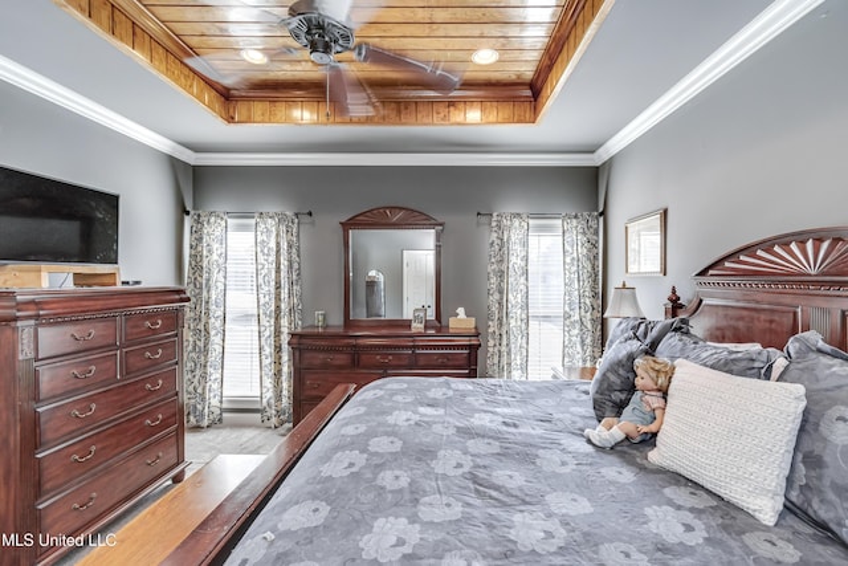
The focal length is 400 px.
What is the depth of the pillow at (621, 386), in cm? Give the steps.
Edges: (632, 339), (597, 423)
True size ≈ 39.3 cm
Size in pixels = sqrt((632 - 597)^2 + (423 - 339)^2) = 91 px
Depth = focal length * true size / size in pixels = 400 * 39.3 / 91 = 172.7 cm
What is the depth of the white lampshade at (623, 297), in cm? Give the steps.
Edges: (603, 315), (643, 315)
True size ≈ 29.0 cm
Size in pixels = 643 - 603 = 40 px
Depth = focal length * true size / size in pixels = 400 * 29.0 / 40 = 290.0 cm
